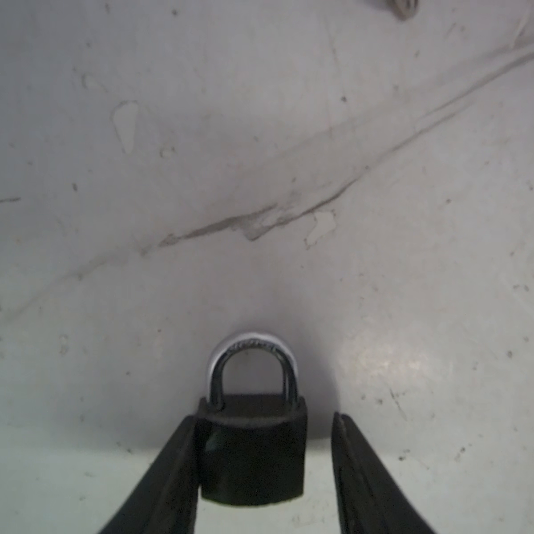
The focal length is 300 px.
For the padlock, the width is 3.0 centimeters.
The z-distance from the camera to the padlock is 8.2 centimeters.
